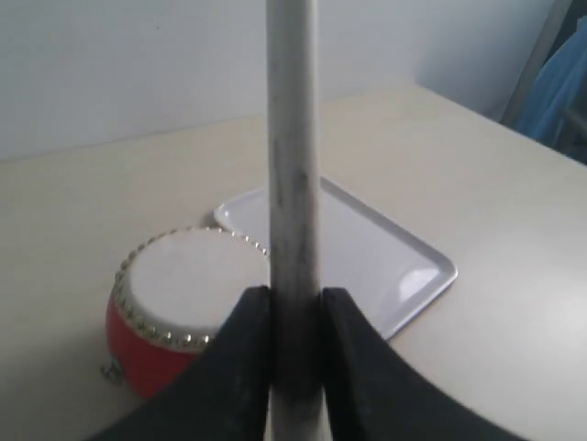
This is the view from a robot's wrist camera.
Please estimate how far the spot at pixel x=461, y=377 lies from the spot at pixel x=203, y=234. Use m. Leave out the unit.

0.273

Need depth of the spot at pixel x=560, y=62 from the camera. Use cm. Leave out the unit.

157.4

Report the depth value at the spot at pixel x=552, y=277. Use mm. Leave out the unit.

559

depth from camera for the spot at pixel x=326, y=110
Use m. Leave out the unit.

0.870

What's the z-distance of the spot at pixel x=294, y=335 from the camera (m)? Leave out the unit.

0.106

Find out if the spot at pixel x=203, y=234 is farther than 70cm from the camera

No

